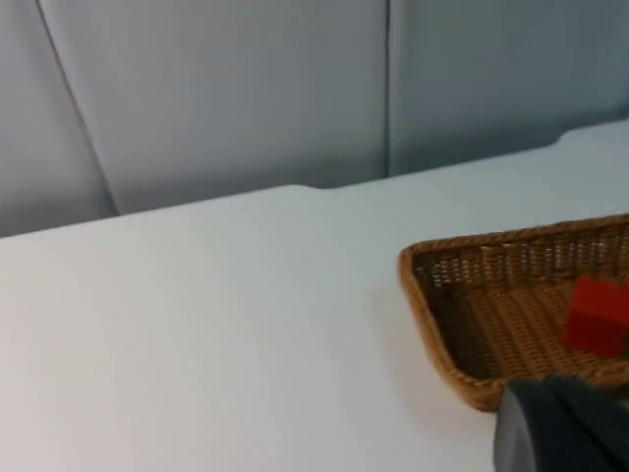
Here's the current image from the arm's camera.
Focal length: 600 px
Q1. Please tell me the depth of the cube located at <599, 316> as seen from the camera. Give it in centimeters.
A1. 54.5

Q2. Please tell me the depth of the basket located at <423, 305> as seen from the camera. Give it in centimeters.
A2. 56.3

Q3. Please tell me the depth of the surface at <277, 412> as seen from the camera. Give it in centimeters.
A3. 54.6

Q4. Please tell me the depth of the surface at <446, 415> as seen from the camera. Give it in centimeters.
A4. 53.2

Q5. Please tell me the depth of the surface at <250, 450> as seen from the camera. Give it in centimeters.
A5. 51.8

